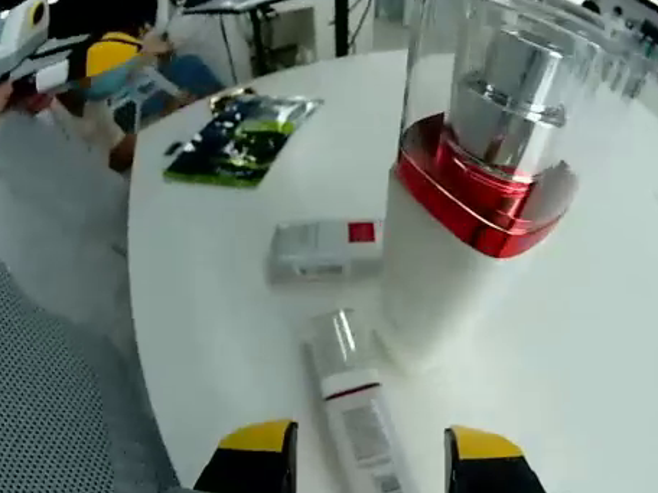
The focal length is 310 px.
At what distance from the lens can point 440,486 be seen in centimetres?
11.4

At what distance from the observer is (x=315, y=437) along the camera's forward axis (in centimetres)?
13.8

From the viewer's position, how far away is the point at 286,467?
2.84 inches

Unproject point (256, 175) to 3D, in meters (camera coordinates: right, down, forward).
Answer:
(-0.064, -0.063, 0.257)

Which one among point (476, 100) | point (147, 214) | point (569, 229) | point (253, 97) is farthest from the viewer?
point (253, 97)

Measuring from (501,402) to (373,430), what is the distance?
0.272 feet

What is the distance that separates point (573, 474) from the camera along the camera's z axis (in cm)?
9.8

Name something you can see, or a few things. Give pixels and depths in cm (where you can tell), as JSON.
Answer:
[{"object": "slim white tube", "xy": [364, 446], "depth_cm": 10.8}, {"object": "tall white bottle", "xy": [479, 201], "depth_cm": 5.4}, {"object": "round white table", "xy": [645, 359]}, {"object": "green printed packet", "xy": [241, 136], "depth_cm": 29.7}, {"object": "grey mesh chair", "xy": [10, 359]}]

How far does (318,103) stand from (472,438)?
1.131ft

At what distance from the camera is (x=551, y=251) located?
0.191 metres

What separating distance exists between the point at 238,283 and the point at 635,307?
31.5 cm

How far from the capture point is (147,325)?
7.34 inches

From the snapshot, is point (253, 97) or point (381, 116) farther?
point (253, 97)

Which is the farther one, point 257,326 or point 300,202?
point 300,202

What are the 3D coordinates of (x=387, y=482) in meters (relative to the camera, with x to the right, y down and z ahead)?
(0.021, 0.097, 0.098)

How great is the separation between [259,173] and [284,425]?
21.1 centimetres

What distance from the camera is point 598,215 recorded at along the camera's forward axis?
21.1cm

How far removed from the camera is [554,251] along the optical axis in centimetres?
19.1
